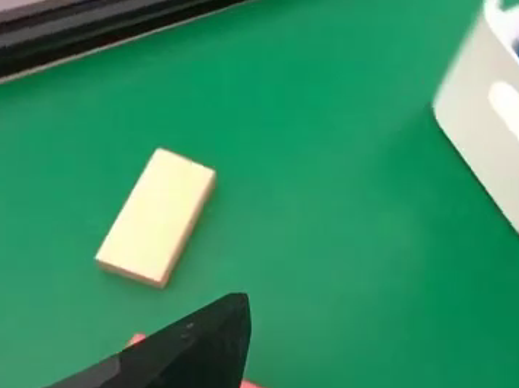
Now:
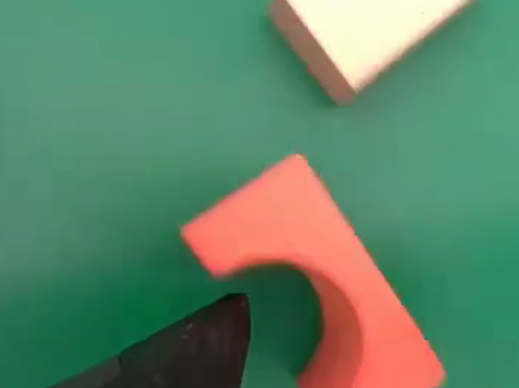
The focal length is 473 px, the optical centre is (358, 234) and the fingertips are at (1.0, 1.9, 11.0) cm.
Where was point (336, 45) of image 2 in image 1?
[137, 264]
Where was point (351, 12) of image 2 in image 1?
[138, 244]
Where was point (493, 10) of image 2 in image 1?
[227, 197]
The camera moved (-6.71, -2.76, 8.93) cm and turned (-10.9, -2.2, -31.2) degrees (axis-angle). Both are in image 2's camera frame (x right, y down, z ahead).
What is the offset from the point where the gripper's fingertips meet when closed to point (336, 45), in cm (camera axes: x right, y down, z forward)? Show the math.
In image 1: (137, 264)
Lens distortion: small
Without the rotation = (137, 264) rotated by (10.9, 2.2, 31.2) degrees = (193, 62)
Disparity in x = 193 − 336 = -143 px
Pixels from centre = 193 − 358 = -165 px
Depth = (focal length × move right − pixels from centre × move ahead) ÷ disparity = (473 × (-6.71) − (-165) × 8.93) ÷ (-143) = (-3173.83 − (-1473.45)) ÷ (-143) = -1700.38 ÷ (-143) = 11.9 cm
Right of the camera = (x − centre x) × depth ÷ focal length = (336 − 358) × 11.9 ÷ 473 = -0.6 cm
Down from the camera = (y − centre y) × depth ÷ focal length = (45 − 234) × 11.9 ÷ 473 = -4.8 cm
Offset = (right, down, depth) − fingertips = (-0.6, -4.8, 11.9) − (1.0, 1.9, 11.0) = (-1.6, -6.7, 0.9) cm
Would the fingertips close on that exact spot? no
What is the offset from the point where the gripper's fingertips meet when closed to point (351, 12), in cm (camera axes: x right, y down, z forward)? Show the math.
In image 1: (138, 244)
Lens distortion: small
Without the rotation = (138, 244) rotated by (10.9, 2.2, 31.2) degrees = (203, 44)
Disparity in x = 203 − 351 = -148 px
Pixels from centre = 203 − 358 = -155 px
Depth = (focal length × move right − pixels from centre × move ahead) ÷ disparity = (473 × (-6.71) − (-155) × 8.93) ÷ (-148) = (-3173.83 − (-1384.15)) ÷ (-148) = -1789.68 ÷ (-148) = 12.1 cm
Right of the camera = (x − centre x) × depth ÷ focal length = (351 − 358) × 12.1 ÷ 473 = -0.2 cm
Down from the camera = (y − centre y) × depth ÷ focal length = (12 − 234) × 12.1 ÷ 473 = -5.7 cm
Offset = (right, down, depth) − fingertips = (-0.2, -5.7, 12.1) − (1.0, 1.9, 11.0) = (-1.2, -7.6, 1.1) cm
Would the fingertips close on that exact spot? no
